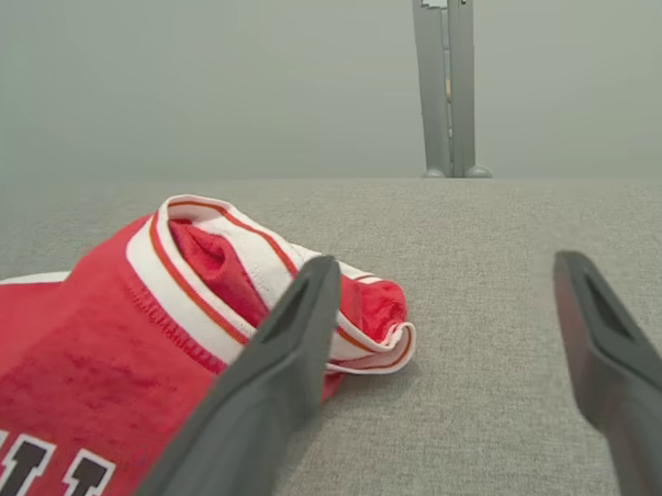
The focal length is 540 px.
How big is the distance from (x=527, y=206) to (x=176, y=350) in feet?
0.950

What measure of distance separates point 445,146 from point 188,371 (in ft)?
2.110

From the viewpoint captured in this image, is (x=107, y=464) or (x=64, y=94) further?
(x=64, y=94)

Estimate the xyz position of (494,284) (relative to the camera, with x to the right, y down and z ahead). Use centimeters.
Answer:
(9.7, 2.3, 31.4)

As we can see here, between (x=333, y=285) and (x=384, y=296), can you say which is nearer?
(x=333, y=285)

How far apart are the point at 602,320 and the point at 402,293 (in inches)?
8.82

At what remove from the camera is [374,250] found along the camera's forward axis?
369 mm

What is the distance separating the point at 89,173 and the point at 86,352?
84.2 cm

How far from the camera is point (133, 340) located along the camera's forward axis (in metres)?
0.203

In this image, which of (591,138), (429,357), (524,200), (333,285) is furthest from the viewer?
(591,138)

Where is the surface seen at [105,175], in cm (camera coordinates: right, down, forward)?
(-36.4, -12.0, 95.8)

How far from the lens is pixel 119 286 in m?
0.215

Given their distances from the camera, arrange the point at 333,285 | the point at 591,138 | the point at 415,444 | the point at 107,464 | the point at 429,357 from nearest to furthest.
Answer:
the point at 333,285 → the point at 107,464 → the point at 415,444 → the point at 429,357 → the point at 591,138

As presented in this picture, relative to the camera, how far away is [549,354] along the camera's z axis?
0.259 metres

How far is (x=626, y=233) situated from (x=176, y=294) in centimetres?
28.7

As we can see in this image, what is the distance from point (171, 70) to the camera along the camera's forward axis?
0.827 m

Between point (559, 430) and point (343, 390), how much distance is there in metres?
0.102

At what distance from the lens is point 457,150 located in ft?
2.553

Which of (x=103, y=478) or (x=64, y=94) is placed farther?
(x=64, y=94)

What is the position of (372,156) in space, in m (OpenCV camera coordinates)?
(0.063, -0.137, 0.815)

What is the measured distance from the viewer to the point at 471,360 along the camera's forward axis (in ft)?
0.874

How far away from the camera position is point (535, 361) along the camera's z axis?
0.258 metres

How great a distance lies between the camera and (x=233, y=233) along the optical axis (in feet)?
0.798
